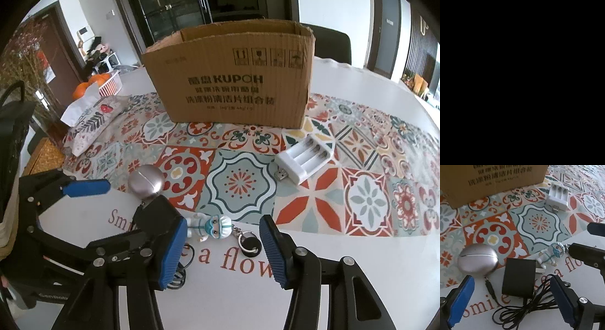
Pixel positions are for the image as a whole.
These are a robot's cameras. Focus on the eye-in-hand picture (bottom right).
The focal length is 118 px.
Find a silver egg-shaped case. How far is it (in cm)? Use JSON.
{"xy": [478, 260], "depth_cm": 15.5}
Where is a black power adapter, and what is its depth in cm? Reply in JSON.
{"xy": [519, 276], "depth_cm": 14.7}
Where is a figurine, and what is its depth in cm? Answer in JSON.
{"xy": [552, 254], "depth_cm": 16.9}
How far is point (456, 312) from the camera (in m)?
0.068
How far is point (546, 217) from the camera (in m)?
0.220
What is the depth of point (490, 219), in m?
0.216
